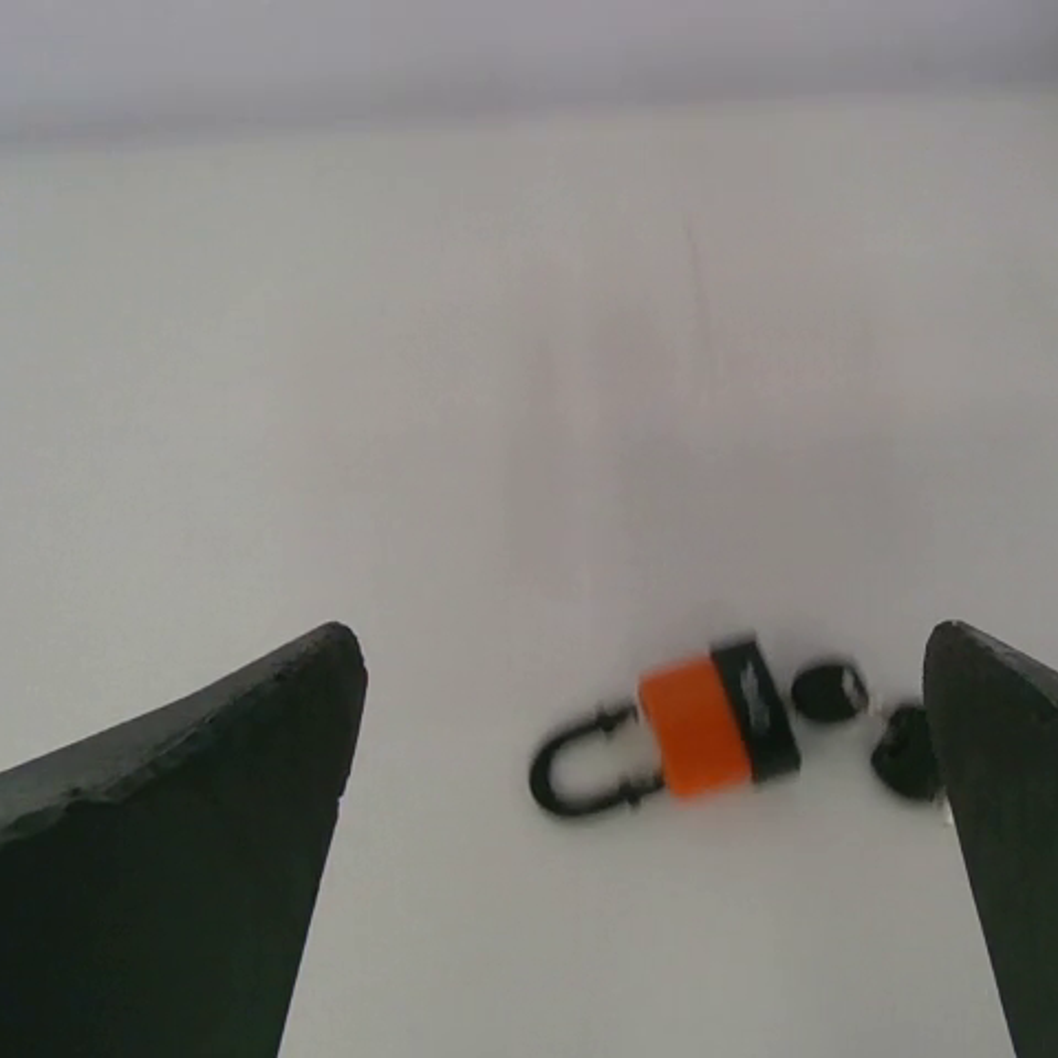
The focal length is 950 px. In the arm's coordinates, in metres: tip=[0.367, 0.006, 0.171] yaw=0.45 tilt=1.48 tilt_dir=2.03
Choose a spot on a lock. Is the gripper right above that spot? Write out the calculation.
Lock: at (708, 706)
Where the gripper would land: (661, 898)
Offset right in the picture ~ 0.017 m
Offset up in the picture ~ 0.053 m
Picture right, in the arm's axes = (cos(yaw), sin(yaw)) = (cos(0.45), sin(0.45)) = (0.900, 0.435)
Picture up, in the arm's axes = (-sin(yaw), cos(yaw)) = (-0.435, 0.900)
Move = offset right * picture right + offset up * picture up = 0.017 * (0.900, 0.435) + 0.053 * (-0.435, 0.900) = (-0.008, 0.055) m
New position = tip + move = (0.367, 0.006) + (-0.008, 0.055) = (0.359, 0.061) m
Length of the move = sqrt((-0.008)**2 + 0.055**2) = 0.056 m
Lined up (within 0.02 m)? 0.056 >= 0.02, so no
